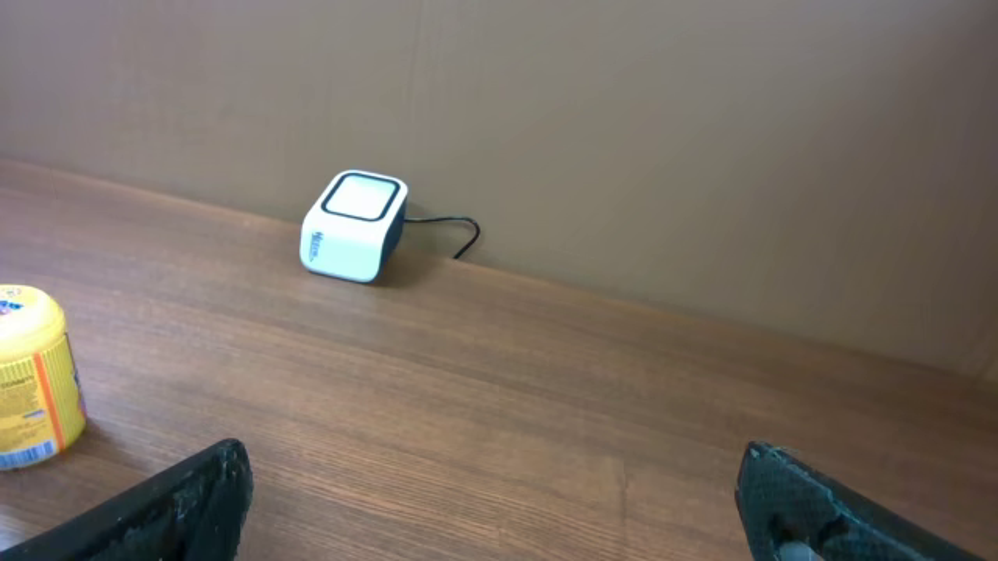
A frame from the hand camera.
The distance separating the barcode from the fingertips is 32.1 cm.
